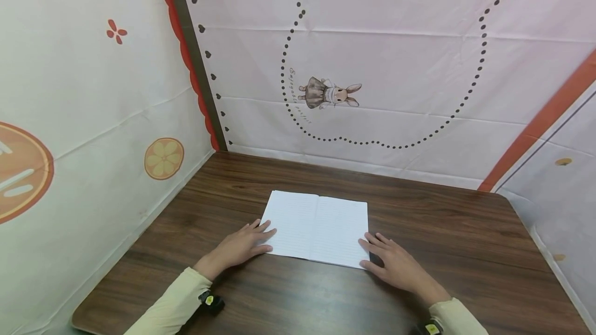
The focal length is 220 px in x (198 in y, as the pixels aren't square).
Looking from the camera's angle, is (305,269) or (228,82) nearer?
(305,269)

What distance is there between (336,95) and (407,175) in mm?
370

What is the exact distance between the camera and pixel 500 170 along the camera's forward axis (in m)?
0.65

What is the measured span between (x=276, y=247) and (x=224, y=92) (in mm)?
513

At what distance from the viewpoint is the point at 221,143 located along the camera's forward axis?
0.81 meters

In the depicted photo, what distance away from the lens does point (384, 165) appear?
0.72 meters

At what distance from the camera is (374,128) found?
660mm

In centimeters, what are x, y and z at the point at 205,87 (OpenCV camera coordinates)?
(-29.1, -26.3, 65.7)

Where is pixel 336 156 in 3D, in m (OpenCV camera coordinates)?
(0.113, -0.038, 0.743)

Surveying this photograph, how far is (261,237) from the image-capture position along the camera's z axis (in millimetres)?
533

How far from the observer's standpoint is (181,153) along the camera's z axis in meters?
0.65

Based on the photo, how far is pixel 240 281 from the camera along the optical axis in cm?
47.9

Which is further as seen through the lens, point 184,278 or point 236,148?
point 236,148

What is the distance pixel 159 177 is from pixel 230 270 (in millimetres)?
337

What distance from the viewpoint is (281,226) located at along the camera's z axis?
0.58 meters

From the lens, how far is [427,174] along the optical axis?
0.70 m

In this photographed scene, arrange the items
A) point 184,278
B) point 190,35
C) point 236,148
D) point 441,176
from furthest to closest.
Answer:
1. point 236,148
2. point 441,176
3. point 190,35
4. point 184,278

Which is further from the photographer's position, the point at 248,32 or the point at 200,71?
the point at 200,71

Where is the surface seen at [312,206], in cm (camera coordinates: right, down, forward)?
(3.0, 12.4, 62.8)

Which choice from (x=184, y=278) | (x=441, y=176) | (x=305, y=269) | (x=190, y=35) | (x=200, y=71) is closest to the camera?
(x=184, y=278)

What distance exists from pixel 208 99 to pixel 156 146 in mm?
224

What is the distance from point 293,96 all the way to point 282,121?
0.10m

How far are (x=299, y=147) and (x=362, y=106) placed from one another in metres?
0.25
